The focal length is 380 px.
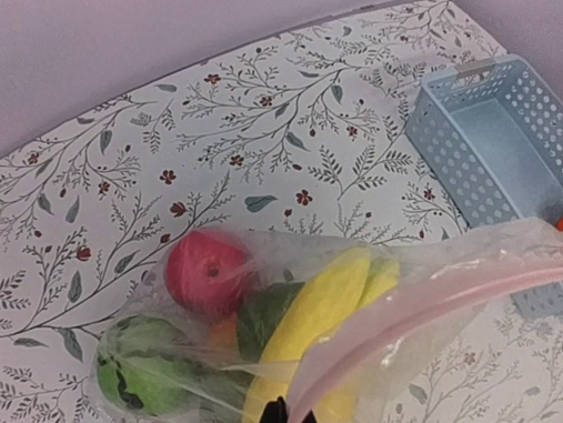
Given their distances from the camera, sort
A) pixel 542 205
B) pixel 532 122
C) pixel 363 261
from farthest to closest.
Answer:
pixel 532 122 > pixel 542 205 > pixel 363 261

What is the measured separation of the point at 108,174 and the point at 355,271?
0.961 feet

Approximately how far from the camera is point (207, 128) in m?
0.411

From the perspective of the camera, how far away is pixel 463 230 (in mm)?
386

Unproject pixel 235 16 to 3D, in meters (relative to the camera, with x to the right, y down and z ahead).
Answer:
(-0.059, -0.254, 0.447)

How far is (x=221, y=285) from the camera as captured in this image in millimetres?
282

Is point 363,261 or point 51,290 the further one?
point 51,290

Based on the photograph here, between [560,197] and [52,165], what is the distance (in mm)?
644

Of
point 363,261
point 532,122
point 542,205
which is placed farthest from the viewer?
point 532,122

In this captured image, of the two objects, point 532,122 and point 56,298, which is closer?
point 56,298

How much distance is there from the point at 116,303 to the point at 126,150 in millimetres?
169

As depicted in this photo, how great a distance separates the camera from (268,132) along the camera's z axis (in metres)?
0.415

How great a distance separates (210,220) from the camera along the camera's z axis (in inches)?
14.38

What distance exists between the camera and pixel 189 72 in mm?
446

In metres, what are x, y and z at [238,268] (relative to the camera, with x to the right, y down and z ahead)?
(-0.034, 0.044, 0.292)

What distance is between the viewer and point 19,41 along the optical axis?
0.953ft

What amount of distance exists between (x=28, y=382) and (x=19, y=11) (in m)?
0.350

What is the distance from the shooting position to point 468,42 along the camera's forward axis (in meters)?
0.542

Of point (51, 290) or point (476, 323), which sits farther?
point (476, 323)

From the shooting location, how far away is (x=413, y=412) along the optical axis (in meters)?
0.301

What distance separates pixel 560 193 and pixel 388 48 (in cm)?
32.2

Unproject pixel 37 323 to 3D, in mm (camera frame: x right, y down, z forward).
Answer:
(-236, 106, 303)

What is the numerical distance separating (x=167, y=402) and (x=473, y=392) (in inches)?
11.21
